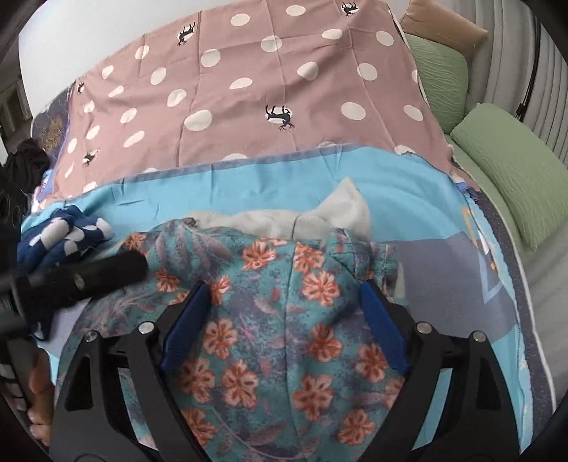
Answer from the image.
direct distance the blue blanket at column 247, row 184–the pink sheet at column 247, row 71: 16.2 inches
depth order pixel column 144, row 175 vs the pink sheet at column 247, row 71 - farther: The pink sheet at column 247, row 71
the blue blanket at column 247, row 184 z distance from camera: 14.7 inches
